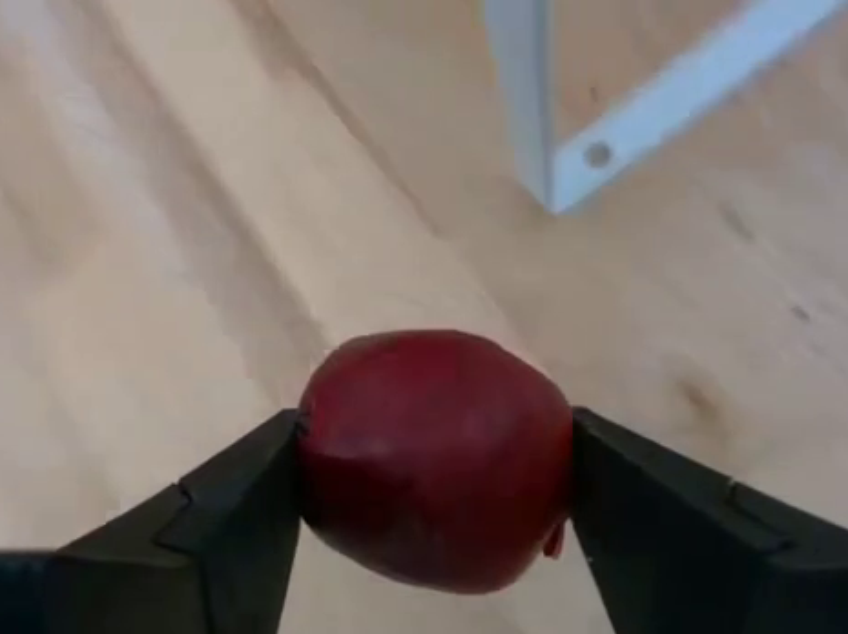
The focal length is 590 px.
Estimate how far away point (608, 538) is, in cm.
8.5
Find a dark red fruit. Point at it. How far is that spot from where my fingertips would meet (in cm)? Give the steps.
Where the fingertips would meet: at (430, 434), depth ≈ 10.9 cm
Dark red fruit: at (434, 439), depth ≈ 8.9 cm
Ahead = object depth - fingertip depth = 8.9 - 10.9 = -2.0 cm
Right of the fingertips ≈ -0.1 cm
Down from the fingertips ≈ -0.3 cm
Total distance = sqrt(ahead^2 + right^2 + down^2) = sqrt((-2.0)^2 + (-0.1)^2 + (-0.3)^2) = 2.0 cm
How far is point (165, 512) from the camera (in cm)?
6.7
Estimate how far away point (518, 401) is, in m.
0.09
